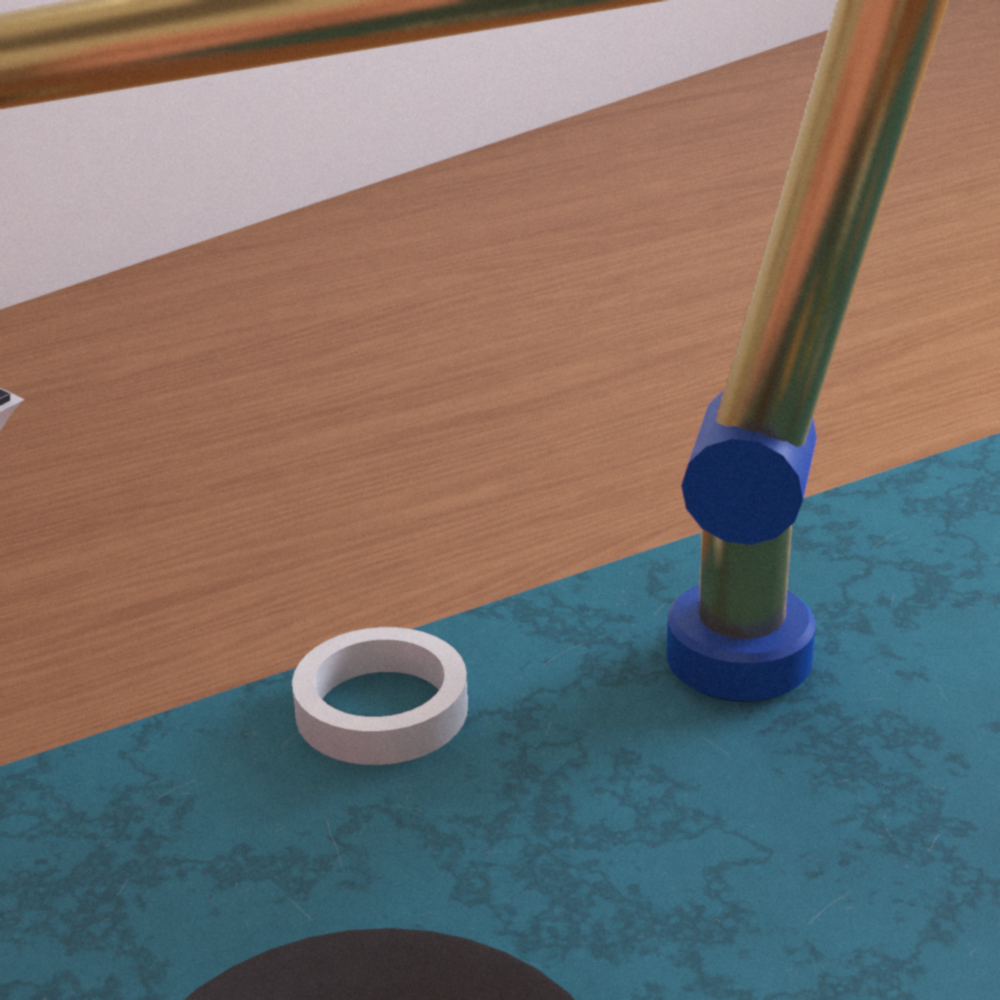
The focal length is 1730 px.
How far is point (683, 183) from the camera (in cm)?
349.2
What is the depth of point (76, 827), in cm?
93.7
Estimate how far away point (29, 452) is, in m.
2.578
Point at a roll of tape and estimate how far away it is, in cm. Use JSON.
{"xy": [385, 731], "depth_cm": 96.6}
